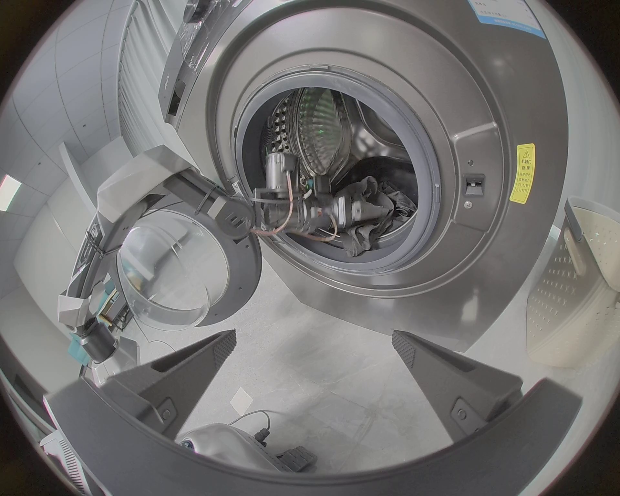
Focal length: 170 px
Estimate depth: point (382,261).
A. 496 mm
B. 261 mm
B. 261 mm
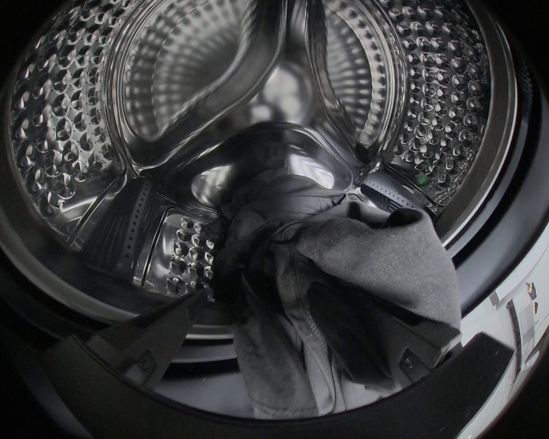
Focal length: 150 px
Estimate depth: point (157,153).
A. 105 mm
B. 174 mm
B. 174 mm
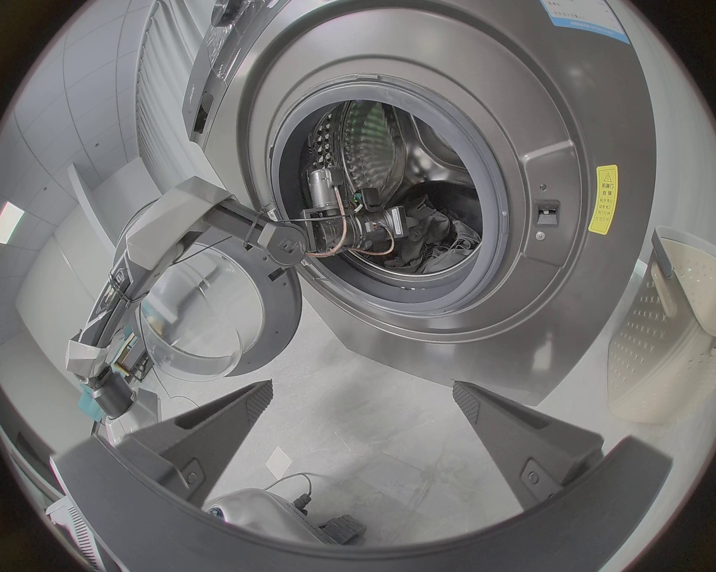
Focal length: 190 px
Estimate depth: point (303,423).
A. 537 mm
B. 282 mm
A. 537 mm
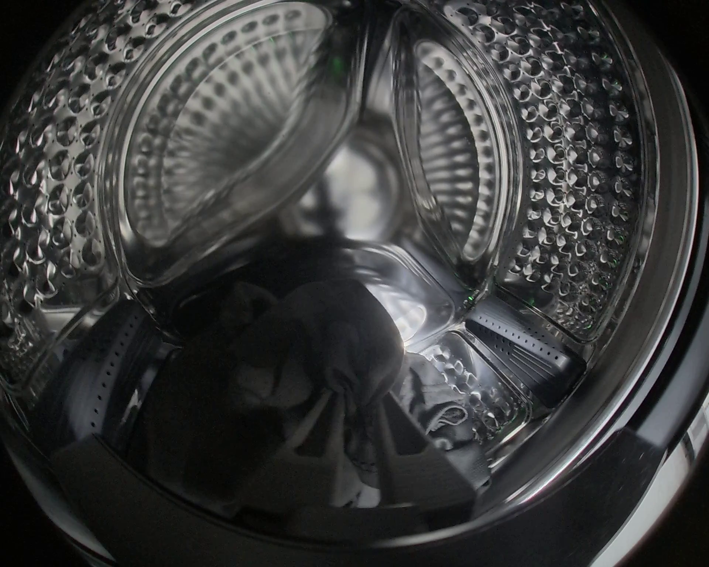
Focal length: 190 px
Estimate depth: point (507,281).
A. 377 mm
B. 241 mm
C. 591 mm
B. 241 mm
